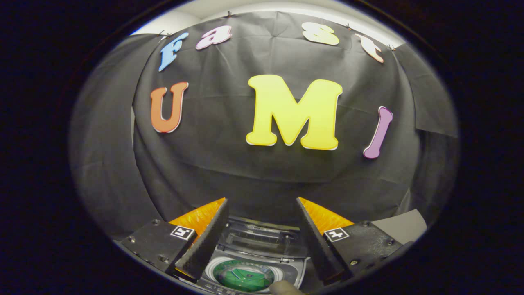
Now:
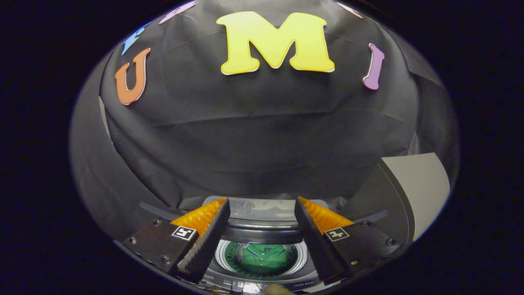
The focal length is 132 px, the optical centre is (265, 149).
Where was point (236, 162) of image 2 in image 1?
[241, 209]
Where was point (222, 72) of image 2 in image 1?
[247, 141]
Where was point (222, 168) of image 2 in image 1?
[228, 211]
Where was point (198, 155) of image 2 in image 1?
[211, 196]
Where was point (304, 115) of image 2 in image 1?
[305, 183]
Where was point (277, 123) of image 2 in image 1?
[282, 187]
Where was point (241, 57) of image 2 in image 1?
[263, 131]
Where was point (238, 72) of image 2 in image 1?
[259, 144]
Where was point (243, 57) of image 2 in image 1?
[265, 131]
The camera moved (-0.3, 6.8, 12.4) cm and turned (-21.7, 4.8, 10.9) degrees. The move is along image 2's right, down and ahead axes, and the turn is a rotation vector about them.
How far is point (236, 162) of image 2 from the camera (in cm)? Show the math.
In image 1: (241, 209)
Lens distortion: too large to triangulate
Estimated depth ≈ 58.7 cm
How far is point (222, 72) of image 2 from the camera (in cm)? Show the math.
In image 1: (247, 141)
Lens distortion: too large to triangulate
Estimated depth ≈ 33.3 cm
